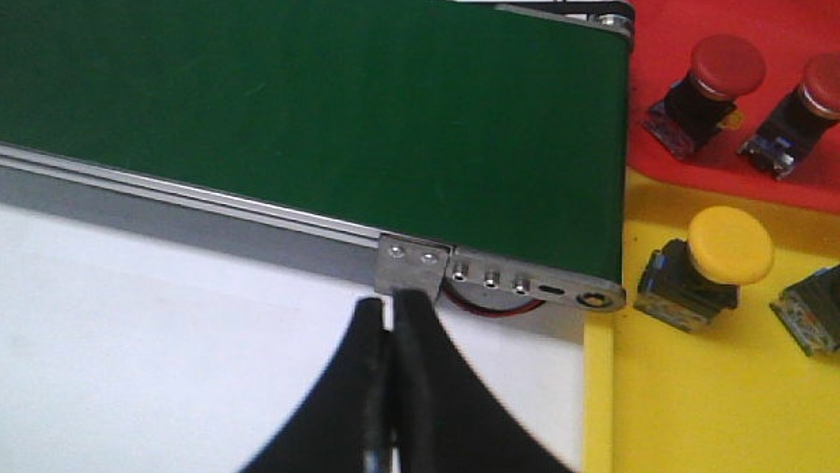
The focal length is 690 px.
depth at the yellow button located at column 732, row 249: 12.2 inches
fingertips to the red button located at column 725, row 62 along approach axis: 10.2 inches
TCP to the yellow tray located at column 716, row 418 along tool axis: 7.2 inches
shift to point the jaws at the yellow tray: 6.3 inches right, 6.7 inches down
the yellow button located at column 732, row 249 lateral offset from the gripper axis: 5.9 inches right
